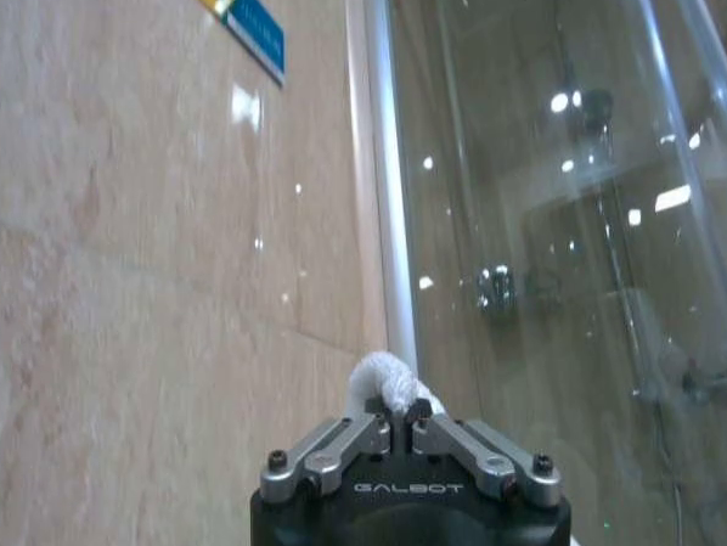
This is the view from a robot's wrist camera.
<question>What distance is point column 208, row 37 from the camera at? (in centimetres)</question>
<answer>33.3 cm</answer>
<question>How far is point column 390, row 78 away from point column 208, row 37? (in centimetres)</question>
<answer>38.9 cm</answer>
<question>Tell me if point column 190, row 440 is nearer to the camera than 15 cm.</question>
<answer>no</answer>
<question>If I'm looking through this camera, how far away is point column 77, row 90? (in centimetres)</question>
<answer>22.9 cm</answer>
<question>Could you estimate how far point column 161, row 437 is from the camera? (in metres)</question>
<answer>0.233 m</answer>
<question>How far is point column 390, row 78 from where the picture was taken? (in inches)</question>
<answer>26.2 in</answer>
